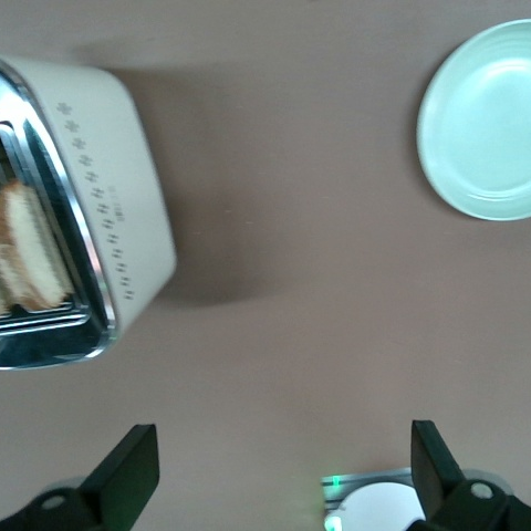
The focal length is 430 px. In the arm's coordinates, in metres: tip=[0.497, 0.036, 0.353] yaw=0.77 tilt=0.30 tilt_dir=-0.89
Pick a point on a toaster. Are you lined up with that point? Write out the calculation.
Toaster: at (53, 127)
Going straight down, the gripper lands at: (312, 207)
Error right in the picture ≈ -0.183 m
Error up in the picture ≈ 0.103 m
Picture right, in the arm's axes = (cos(yaw), sin(yaw)) = (cos(0.77), sin(0.77)) = (0.718, 0.696)
Picture up, in the arm's axes = (-sin(yaw), cos(yaw)) = (-0.696, 0.718)
Move = error right × picture right + error up × picture up = -0.183 × (0.718, 0.696) + 0.103 × (-0.696, 0.718) = (-0.203, -0.053) m
Target = tip + move = (0.497, 0.036) + (-0.203, -0.053) = (0.294, -0.017) m
Length of the move = √((-0.203)² + (-0.053)²) = 0.210 m
Lined up (within 0.02 m)? 0.210 ≥ 0.02, so no
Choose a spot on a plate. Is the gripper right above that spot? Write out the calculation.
Plate: at (518, 111)
Going straight down, the gripper lands at: (312, 207)
Error right in the picture ≈ 0.220 m
Error up in the picture ≈ 0.102 m
Picture right, in the arm's axes = (cos(yaw), sin(yaw)) = (cos(0.77), sin(0.77)) = (0.718, 0.696)
Picture up, in the arm's axes = (-sin(yaw), cos(yaw)) = (-0.696, 0.718)
Move = error right × picture right + error up × picture up = 0.220 × (0.718, 0.696) + 0.102 × (-0.696, 0.718) = (0.087, 0.226) m
Target = tip + move = (0.497, 0.036) + (0.087, 0.226) = (0.584, 0.262) m
Length of the move = √(0.087² + 0.226²) = 0.242 m
Lined up (within 0.02 m)? 0.242 ≥ 0.02, so no
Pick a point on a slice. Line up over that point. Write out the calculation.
Slice: at (27, 257)
Going straight down, the gripper lands at: (312, 207)
Error right in the picture ≈ -0.201 m
Error up in the picture ≈ 0.017 m, after correcting for the viewing angle (in raw pixels, the point is below the landing spot)
Picture right, in the arm's axes = (cos(yaw), sin(yaw)) = (cos(0.77), sin(0.77)) = (0.718, 0.696)
Picture up, in the arm's axes = (-sin(yaw), cos(yaw)) = (-0.696, 0.718)
Move = error right × picture right + error up × picture up = -0.201 × (0.718, 0.696) + 0.017 × (-0.696, 0.718) = (-0.156, -0.128) m
Target = tip + move = (0.497, 0.036) + (-0.156, -0.128) = (0.341, -0.092) m
Length of the move = √((-0.156)² + (-0.128)²) = 0.202 m
Lined up to begin with (within 0.02 m)? 0.202 ≥ 0.02, so no
